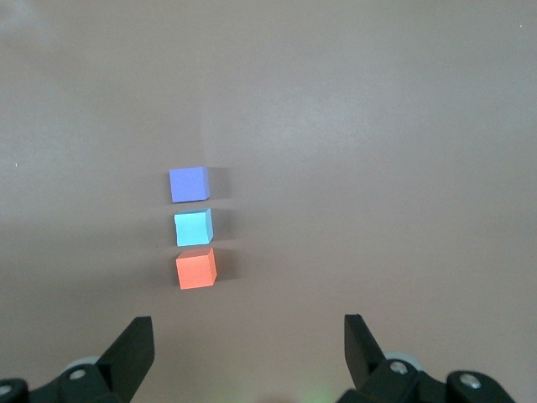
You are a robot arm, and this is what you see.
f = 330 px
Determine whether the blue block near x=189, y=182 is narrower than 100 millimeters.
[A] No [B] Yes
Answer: B
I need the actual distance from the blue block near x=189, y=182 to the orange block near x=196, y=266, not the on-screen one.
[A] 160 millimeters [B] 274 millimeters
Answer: A
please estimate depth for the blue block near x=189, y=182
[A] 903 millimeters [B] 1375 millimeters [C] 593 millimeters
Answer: C
